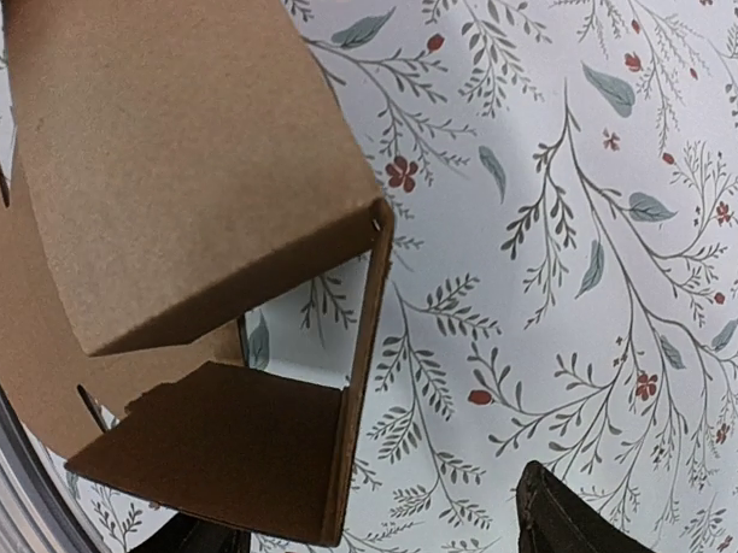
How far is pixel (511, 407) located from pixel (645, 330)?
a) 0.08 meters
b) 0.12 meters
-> a)
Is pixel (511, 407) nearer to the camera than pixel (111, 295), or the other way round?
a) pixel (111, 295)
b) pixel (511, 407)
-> a)
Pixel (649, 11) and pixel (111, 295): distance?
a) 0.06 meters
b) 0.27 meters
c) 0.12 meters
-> b)
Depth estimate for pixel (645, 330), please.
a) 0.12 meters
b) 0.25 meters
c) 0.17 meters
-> c)
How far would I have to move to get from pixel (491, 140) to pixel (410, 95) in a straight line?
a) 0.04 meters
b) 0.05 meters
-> a)
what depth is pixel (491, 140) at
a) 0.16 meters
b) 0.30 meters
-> a)
